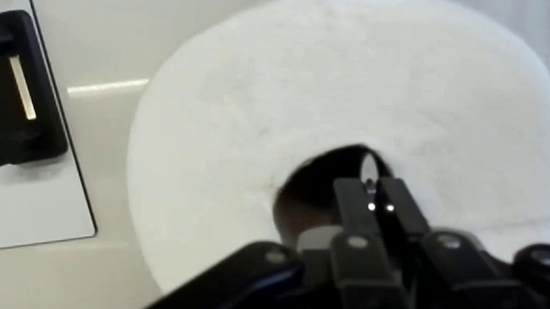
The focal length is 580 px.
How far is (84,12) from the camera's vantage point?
1.715 ft

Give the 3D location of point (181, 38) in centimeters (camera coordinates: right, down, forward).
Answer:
(-8.3, -10.3, 51.4)

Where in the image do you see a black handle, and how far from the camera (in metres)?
[13, 92], 0.535 metres

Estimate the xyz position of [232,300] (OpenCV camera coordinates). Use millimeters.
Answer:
(-8, 26, 105)

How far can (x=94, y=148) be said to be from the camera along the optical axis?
56.2 centimetres

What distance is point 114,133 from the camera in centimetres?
55.4

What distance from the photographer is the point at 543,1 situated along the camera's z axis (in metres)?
0.46

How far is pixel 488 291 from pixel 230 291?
0.05m

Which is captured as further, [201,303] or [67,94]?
[67,94]

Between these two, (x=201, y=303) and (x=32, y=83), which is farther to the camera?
(x=32, y=83)

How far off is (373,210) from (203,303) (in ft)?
0.21

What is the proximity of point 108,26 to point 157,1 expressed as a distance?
0.171 ft

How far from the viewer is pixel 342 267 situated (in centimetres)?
11.7

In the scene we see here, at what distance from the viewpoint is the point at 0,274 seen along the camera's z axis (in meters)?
0.62

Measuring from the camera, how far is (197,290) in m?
0.11

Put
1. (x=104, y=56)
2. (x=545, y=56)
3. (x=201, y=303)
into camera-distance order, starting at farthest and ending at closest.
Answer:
(x=104, y=56) → (x=545, y=56) → (x=201, y=303)

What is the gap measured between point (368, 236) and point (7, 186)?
539 mm

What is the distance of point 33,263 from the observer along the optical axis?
1.990 feet
